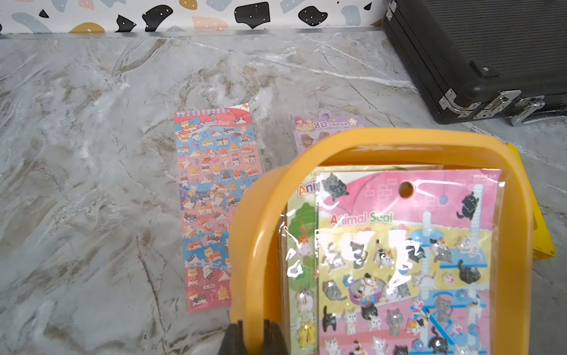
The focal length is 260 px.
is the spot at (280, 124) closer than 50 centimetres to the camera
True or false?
True.

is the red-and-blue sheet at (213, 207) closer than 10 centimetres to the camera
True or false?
False.

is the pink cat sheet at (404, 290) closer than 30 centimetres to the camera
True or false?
True.

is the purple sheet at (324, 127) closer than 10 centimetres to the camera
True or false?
False.

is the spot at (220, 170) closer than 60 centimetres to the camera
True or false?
True.

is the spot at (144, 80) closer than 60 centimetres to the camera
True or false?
True.

